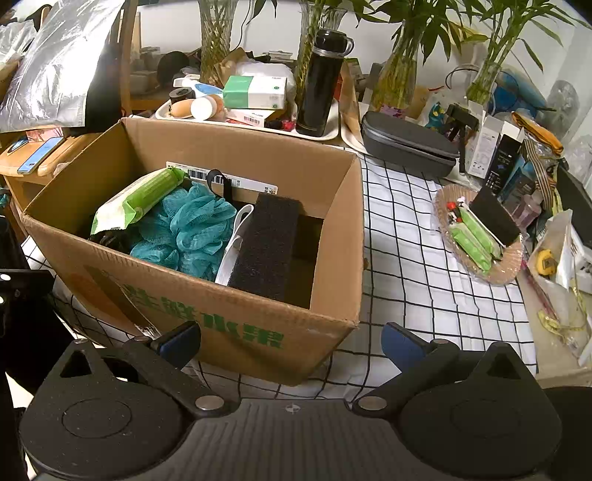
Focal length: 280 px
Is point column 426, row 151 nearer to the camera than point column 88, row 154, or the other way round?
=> point column 88, row 154
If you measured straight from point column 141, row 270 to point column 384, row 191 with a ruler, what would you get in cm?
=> 44.5
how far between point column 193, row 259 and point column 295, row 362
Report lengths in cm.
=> 12.0
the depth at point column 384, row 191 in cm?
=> 48.2
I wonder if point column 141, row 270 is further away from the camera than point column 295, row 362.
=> no
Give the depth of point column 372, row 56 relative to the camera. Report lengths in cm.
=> 88.1
